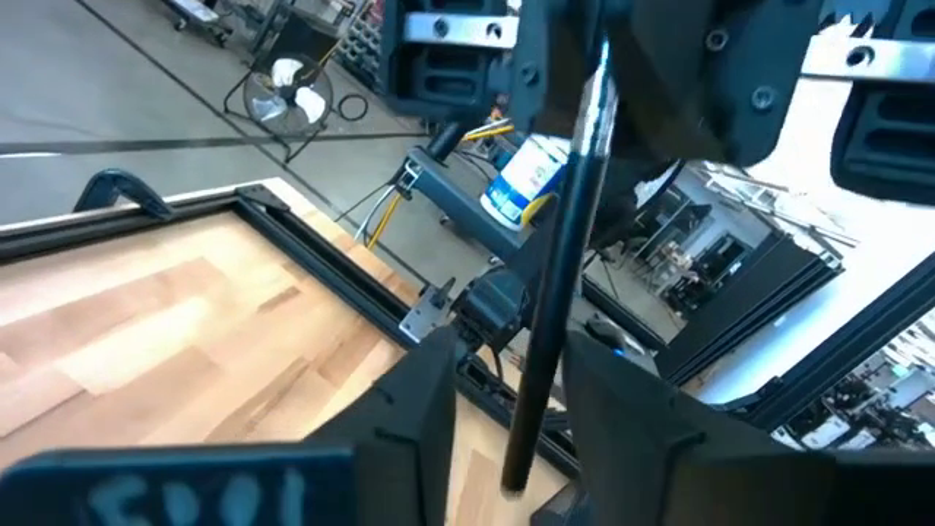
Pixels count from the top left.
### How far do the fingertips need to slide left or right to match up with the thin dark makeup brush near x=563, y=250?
right 0.3 inches

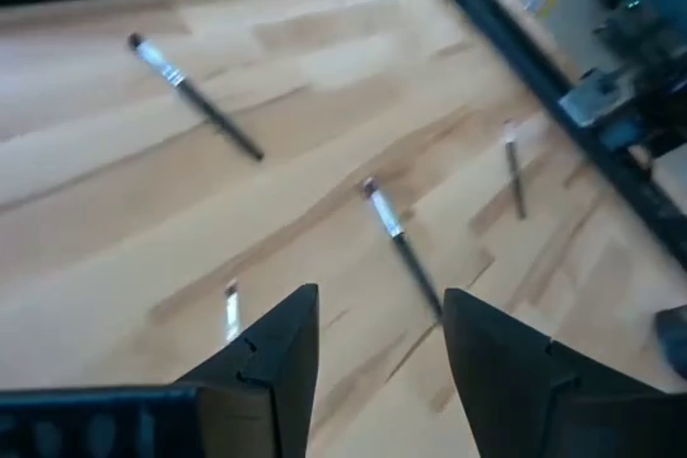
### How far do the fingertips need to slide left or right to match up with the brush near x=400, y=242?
right 1.2 inches

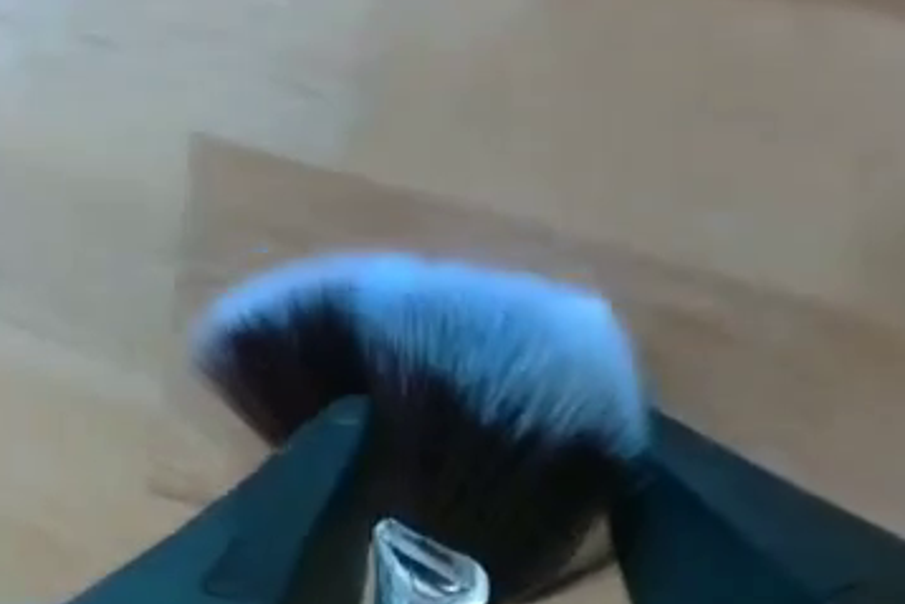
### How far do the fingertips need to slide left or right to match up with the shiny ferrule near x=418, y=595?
left 0.4 inches

